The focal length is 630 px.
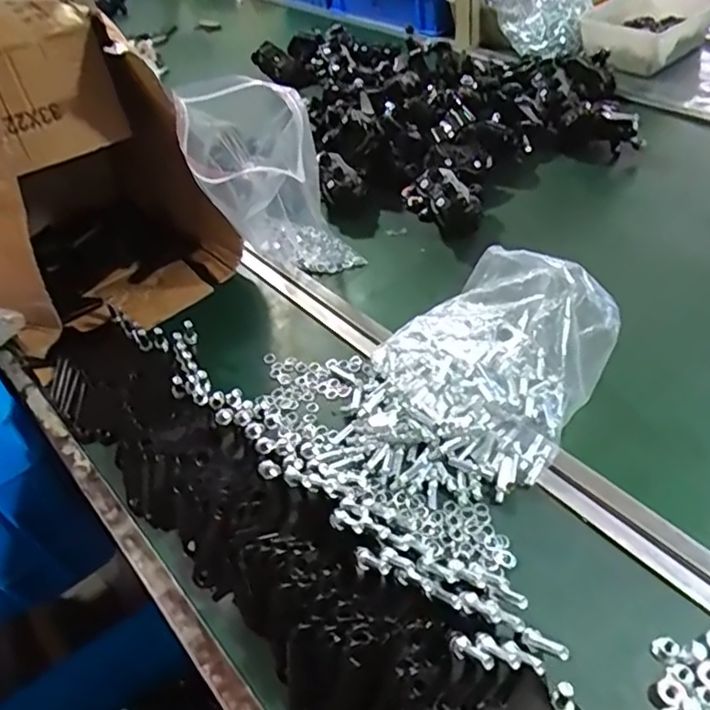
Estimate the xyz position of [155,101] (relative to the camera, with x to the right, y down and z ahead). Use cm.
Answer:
(-22.0, -28.0, 69.7)

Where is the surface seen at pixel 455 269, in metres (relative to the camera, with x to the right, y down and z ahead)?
(0.121, -0.103, 0.764)

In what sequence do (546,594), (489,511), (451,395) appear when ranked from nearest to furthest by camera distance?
(546,594) → (489,511) → (451,395)

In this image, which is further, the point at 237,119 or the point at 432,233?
the point at 432,233

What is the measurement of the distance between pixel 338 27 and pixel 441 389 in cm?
92.1

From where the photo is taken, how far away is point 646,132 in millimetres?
911

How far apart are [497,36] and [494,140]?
1.777 feet

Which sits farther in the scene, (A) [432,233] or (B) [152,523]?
(A) [432,233]

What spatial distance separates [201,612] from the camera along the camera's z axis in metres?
0.484

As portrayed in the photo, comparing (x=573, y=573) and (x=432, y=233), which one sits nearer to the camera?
(x=573, y=573)

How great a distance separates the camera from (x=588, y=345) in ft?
1.809

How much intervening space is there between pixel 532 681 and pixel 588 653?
0.049 m

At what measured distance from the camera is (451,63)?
3.551 ft

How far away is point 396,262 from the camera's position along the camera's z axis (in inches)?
30.29

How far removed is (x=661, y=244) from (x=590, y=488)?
1.183ft

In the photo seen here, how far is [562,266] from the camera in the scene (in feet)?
1.842

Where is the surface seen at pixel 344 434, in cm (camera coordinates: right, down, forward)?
(-1.0, 7.2, 57.6)

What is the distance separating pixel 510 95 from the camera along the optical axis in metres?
0.911

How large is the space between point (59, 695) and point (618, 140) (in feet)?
3.675

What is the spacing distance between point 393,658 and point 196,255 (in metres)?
0.561

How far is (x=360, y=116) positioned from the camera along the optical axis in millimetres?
895

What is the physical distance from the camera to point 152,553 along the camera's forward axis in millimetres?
525

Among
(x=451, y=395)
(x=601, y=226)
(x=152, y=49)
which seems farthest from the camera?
(x=152, y=49)
